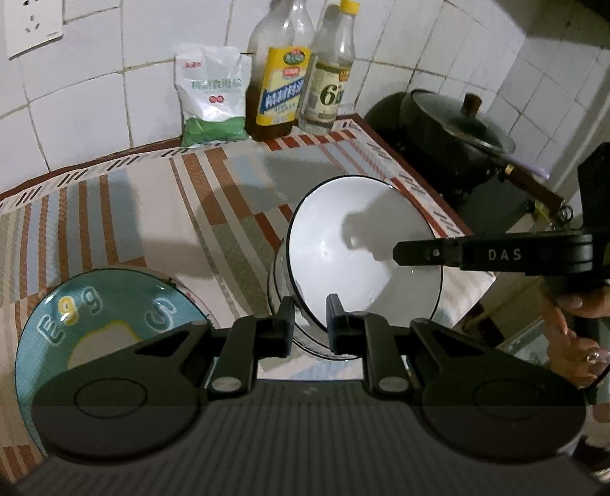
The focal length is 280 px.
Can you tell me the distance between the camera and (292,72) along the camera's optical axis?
36.7 centimetres

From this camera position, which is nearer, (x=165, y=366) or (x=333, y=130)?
(x=165, y=366)

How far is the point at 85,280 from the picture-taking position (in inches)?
7.63

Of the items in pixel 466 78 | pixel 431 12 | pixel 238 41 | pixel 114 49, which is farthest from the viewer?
pixel 466 78

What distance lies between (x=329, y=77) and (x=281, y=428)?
0.46m

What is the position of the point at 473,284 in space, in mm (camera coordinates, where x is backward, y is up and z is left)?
(-364, -73, -246)

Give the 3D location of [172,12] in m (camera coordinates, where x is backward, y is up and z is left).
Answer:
(-0.251, 0.286, 0.173)

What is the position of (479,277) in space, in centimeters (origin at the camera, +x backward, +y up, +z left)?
(-37.5, -6.5, -26.3)

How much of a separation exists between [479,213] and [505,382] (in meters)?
0.63

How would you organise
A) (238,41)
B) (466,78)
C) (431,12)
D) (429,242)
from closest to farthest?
(429,242) → (238,41) → (431,12) → (466,78)

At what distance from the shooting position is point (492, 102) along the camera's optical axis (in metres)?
0.89

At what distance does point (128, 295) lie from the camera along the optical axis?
0.21m

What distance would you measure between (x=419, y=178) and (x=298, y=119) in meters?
0.25

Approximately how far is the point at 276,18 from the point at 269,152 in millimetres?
210

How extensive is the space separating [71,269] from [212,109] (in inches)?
11.23

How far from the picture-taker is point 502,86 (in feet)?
2.68

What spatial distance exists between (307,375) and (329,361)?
2.7 centimetres

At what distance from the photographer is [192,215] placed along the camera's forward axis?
322 millimetres

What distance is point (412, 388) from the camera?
56 mm

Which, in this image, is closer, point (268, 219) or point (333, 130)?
point (268, 219)

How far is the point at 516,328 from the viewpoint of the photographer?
3.254 ft

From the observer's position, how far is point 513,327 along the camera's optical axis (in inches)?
39.42

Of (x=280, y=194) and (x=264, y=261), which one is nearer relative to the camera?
(x=264, y=261)
